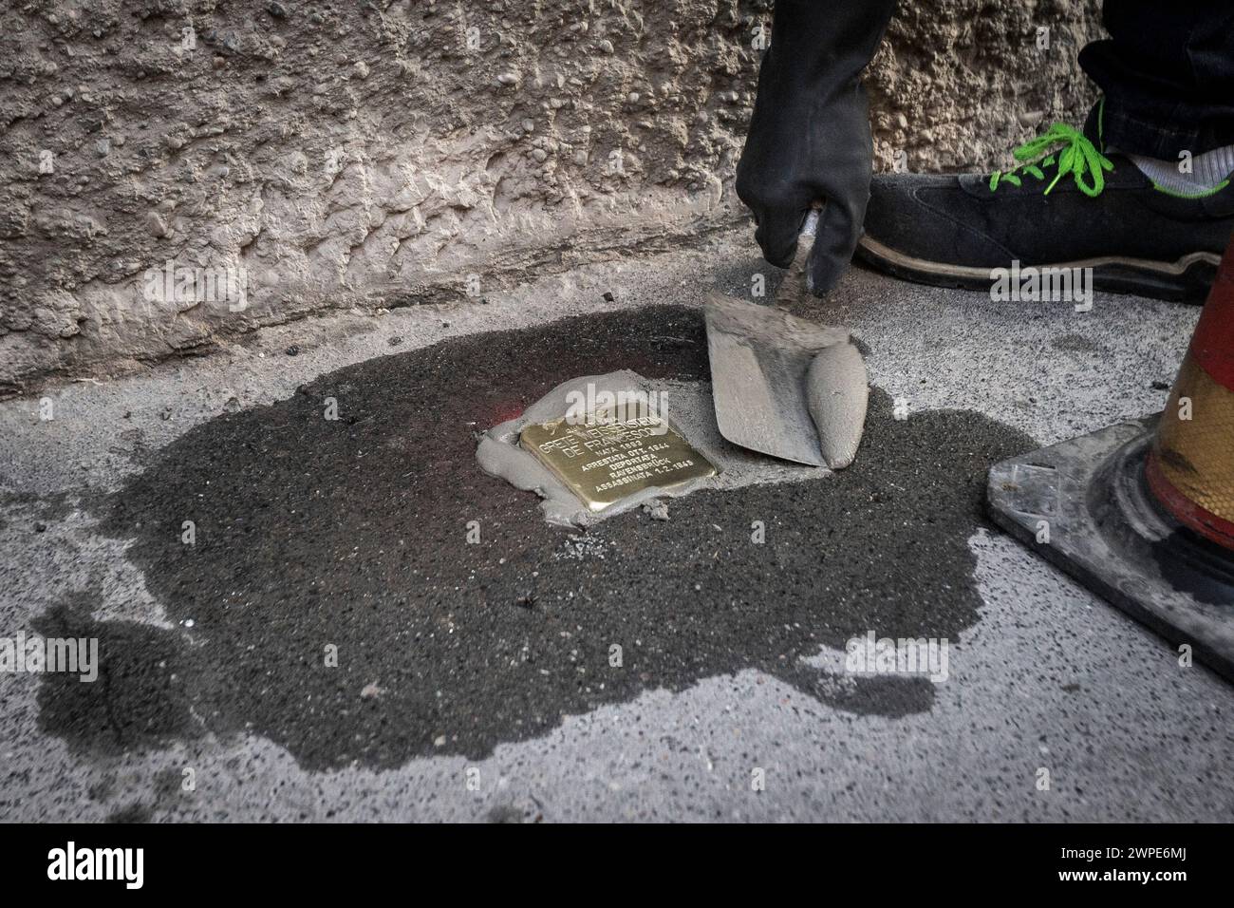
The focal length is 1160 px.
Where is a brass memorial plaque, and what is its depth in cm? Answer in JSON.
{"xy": [615, 456], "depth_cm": 77.8}
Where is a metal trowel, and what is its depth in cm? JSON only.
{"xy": [785, 376], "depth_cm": 82.7}
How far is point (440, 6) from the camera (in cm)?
86.1
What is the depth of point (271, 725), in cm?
60.9
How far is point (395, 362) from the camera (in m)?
0.890
